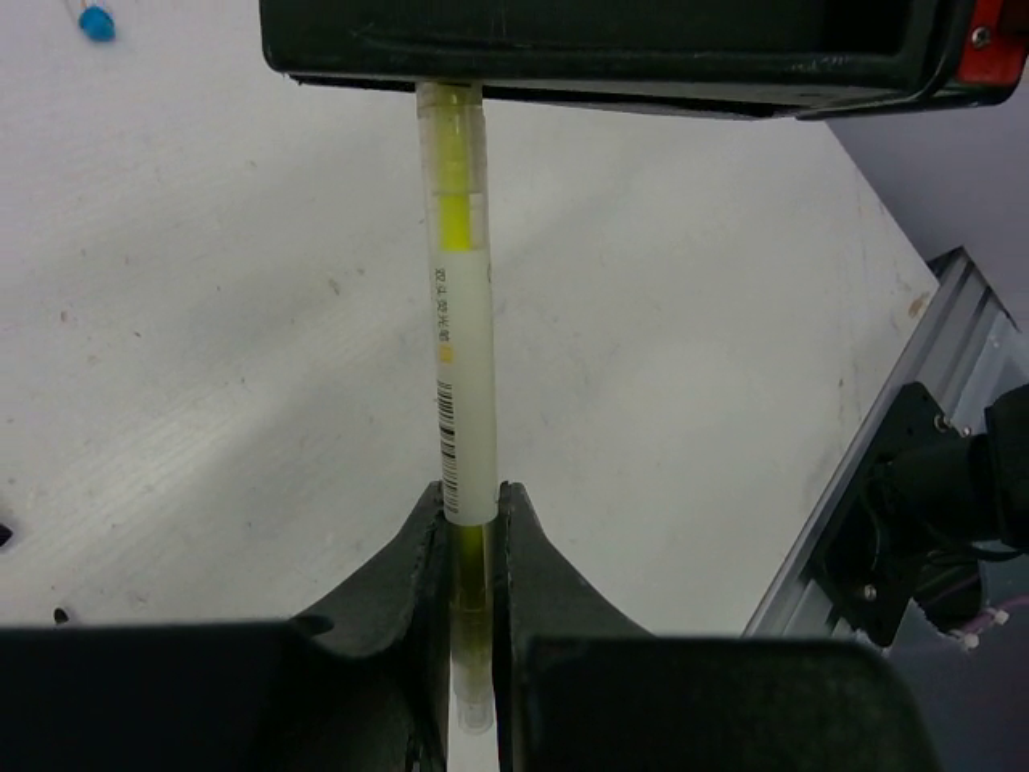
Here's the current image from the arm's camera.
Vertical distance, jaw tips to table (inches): 5
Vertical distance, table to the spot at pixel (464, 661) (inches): 6
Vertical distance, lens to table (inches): 10
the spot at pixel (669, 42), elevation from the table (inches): 9
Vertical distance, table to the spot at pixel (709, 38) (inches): 9
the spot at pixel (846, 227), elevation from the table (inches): 0
